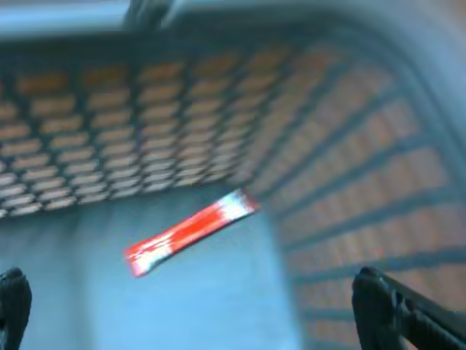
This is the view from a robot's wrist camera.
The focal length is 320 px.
Q1. Along the gripper's forward direction, how far do the fingertips have left to the red stick packet located at column 190, row 231? No need to be exact. Say it as you would aloud.
A1. Twenty-three centimetres

